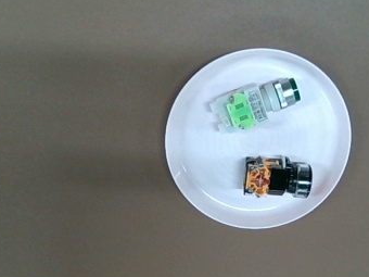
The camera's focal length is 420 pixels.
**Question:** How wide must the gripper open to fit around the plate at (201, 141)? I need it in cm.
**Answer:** The plate at (201, 141): about 18.3cm.

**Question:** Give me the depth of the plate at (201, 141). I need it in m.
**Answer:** The depth is 0.431m.

